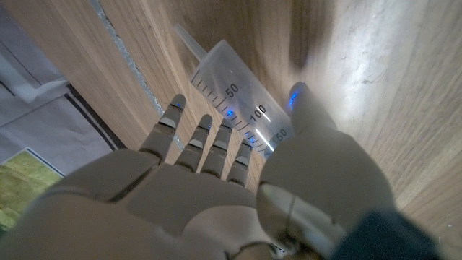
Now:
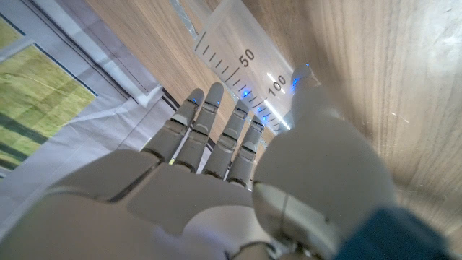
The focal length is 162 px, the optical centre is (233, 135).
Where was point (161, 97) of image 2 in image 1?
[64, 95]
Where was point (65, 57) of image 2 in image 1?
out of view
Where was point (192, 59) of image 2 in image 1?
[104, 51]
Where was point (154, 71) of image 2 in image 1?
[55, 58]
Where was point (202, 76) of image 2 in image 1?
[119, 76]
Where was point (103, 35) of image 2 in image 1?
out of view
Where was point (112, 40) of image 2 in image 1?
out of view
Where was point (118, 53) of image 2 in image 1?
out of view
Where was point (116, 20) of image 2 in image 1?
out of view
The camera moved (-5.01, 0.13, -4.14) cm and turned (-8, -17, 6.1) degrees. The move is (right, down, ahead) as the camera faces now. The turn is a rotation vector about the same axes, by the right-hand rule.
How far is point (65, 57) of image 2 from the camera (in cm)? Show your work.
Match in image 1: out of view, so can't triangulate
Estimated depth ≈ 32.8 cm
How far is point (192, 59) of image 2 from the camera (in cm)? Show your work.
Match in image 1: (104, 51)
Lens distortion: small, but non-square pixels can throw off triangulation
Estimated depth ≈ 31.3 cm
